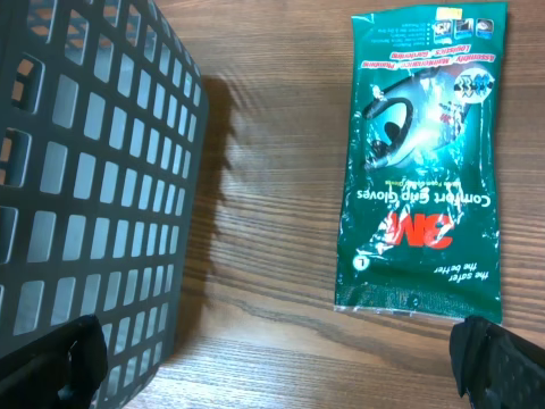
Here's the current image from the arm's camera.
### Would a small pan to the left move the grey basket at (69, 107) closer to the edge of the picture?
no

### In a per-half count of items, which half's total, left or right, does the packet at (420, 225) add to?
right

